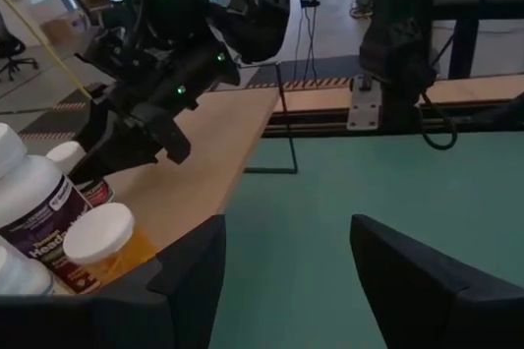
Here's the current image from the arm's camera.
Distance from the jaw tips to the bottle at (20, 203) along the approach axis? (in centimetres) Approximately 7.6 centimetres.
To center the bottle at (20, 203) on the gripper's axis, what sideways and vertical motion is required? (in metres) The gripper should go 0.156 metres to the left and 0.026 metres down.
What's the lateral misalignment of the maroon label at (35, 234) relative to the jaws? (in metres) Around 0.152 metres to the left.
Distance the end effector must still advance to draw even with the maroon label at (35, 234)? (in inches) Approximately 3.0 inches.
